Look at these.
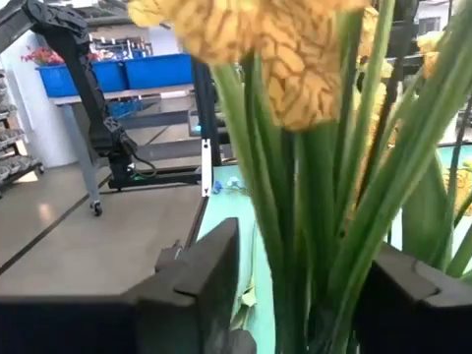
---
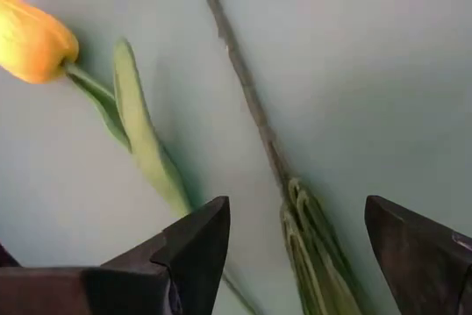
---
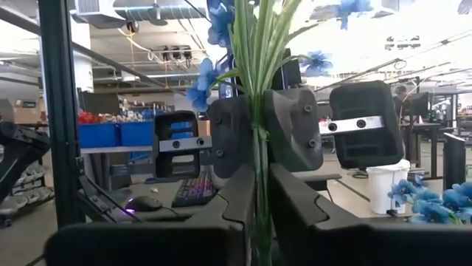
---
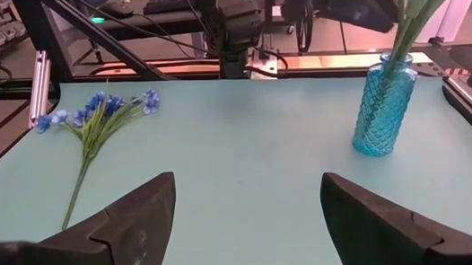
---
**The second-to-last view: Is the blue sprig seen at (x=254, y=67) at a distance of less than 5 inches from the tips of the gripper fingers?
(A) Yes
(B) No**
A

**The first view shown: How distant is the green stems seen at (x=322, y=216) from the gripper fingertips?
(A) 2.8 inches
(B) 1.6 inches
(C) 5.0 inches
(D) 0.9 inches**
B

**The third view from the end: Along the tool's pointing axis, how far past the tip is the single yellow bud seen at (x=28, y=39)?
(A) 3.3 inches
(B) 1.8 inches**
B

